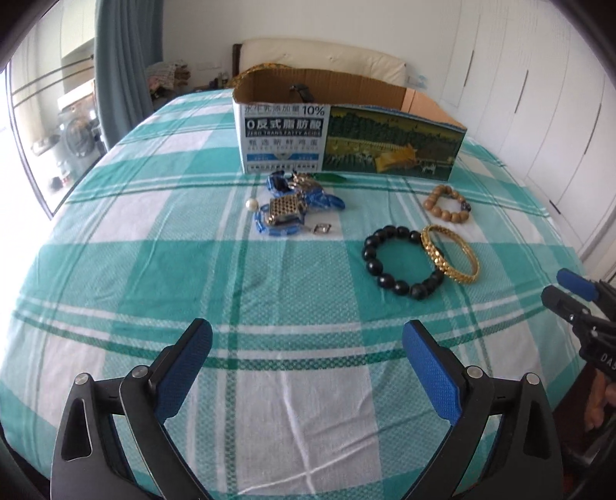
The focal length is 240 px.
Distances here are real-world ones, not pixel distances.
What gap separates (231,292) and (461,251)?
0.685 ft

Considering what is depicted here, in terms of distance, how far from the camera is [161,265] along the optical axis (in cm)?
15.7

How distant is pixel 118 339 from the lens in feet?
0.375

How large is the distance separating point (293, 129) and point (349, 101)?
9.03 inches

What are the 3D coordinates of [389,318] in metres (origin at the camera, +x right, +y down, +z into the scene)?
(0.056, 0.042, 0.148)

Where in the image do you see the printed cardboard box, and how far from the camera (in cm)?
(347,142), 22.8 cm

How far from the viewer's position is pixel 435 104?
0.283 m

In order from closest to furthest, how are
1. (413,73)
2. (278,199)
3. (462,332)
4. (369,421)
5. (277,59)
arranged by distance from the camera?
(369,421) → (462,332) → (278,199) → (277,59) → (413,73)

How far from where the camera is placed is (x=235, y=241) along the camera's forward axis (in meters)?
0.180

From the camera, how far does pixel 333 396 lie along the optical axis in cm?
11.3

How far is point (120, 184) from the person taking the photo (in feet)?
0.741

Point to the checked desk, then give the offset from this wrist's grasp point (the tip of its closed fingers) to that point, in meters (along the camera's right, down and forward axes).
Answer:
(270, 300), offset (-0.023, -0.006, 0.018)

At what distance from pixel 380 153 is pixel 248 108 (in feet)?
0.490

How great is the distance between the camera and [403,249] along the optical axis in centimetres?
18.9

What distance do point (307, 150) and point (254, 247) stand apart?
0.124m

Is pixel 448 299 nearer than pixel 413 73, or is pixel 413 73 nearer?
pixel 448 299

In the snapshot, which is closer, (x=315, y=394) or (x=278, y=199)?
(x=315, y=394)

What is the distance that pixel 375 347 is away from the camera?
0.133 meters

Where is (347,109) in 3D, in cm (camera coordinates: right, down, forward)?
(4.1, -14.1, 19.8)
